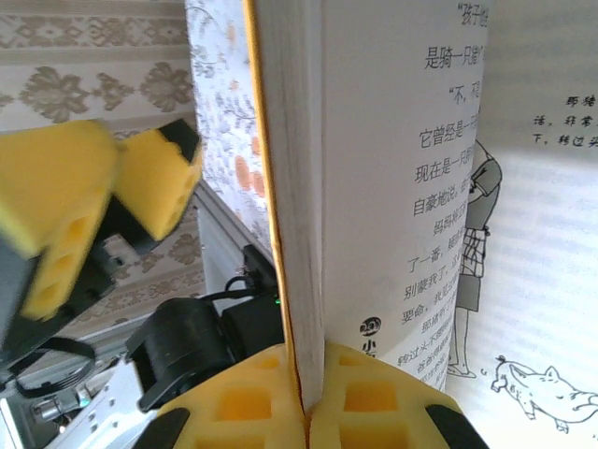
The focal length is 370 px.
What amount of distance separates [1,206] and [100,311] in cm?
61.6

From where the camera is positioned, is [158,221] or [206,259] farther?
[206,259]

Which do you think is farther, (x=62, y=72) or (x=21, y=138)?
(x=62, y=72)

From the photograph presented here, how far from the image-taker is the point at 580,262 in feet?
0.45

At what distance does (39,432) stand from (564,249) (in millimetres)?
977

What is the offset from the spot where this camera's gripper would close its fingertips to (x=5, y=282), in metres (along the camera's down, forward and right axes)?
(-0.020, 0.004, -0.082)

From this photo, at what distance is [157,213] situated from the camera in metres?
0.19

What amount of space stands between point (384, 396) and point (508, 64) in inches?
5.31

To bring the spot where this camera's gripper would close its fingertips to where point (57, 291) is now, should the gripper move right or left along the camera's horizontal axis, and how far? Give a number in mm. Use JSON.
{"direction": "left", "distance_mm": 80}

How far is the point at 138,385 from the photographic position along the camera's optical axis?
0.30 m

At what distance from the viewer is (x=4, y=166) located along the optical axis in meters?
0.09

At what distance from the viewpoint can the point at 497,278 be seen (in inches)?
6.68

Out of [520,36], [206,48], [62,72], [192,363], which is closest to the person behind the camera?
[520,36]

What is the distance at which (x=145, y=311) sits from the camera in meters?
0.67

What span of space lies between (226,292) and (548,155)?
12.37 inches

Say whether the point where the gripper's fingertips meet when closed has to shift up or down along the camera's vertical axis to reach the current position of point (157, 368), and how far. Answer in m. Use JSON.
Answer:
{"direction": "down", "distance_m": 0.082}

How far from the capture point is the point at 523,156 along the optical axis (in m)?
0.15

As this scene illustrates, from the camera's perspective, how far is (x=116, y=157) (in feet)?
0.36

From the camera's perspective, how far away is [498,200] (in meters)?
0.16

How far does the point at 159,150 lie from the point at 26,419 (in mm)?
834

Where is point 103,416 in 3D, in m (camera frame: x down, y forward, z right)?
(0.169, 0.317, -0.175)

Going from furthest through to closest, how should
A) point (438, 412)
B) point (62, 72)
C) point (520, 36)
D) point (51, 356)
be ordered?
point (62, 72) → point (51, 356) → point (520, 36) → point (438, 412)

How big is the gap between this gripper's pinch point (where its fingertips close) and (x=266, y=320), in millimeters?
261

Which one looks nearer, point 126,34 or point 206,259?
point 126,34

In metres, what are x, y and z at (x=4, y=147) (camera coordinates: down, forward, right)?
(-0.020, 0.095, -0.078)

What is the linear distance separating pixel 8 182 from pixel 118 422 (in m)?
0.29

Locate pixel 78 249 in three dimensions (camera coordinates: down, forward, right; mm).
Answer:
(8, 116, -72)
